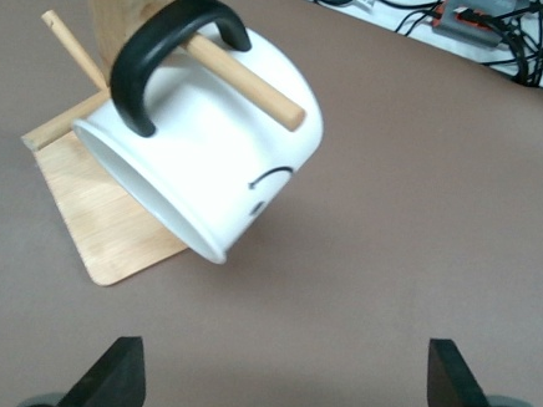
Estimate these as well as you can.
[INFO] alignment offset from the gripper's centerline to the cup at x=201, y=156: 4 centimeters to the left, 7 centimeters up
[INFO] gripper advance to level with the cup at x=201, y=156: 5 centimeters
